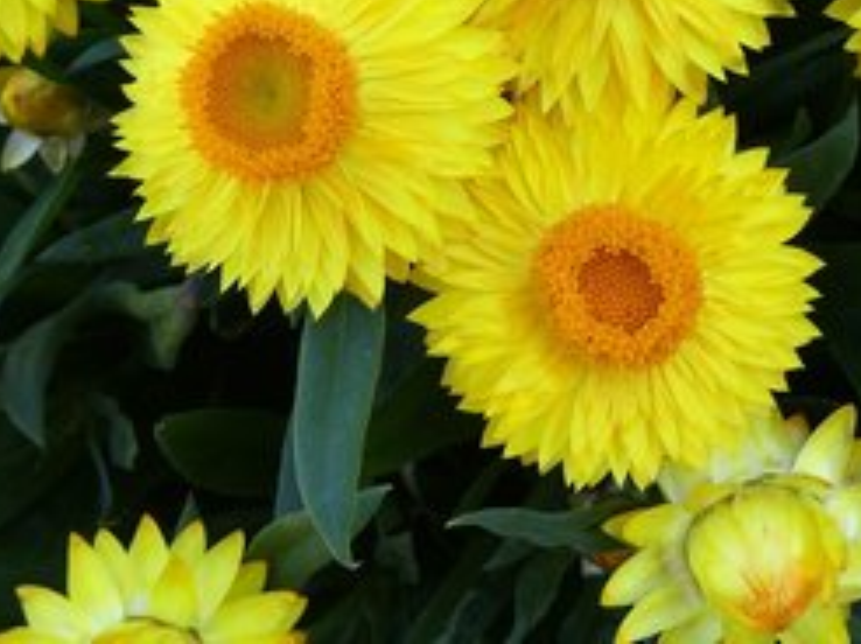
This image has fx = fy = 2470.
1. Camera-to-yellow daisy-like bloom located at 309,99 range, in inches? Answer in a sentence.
The yellow daisy-like bloom located at 309,99 appears at a camera distance of 12.1 inches.
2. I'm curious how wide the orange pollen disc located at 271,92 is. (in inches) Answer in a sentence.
A gripper closing on the orange pollen disc located at 271,92 needs an opening of about 0.9 inches.
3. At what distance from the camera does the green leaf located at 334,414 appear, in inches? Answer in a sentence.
In this image, the depth of the green leaf located at 334,414 is roughly 12.3 inches.
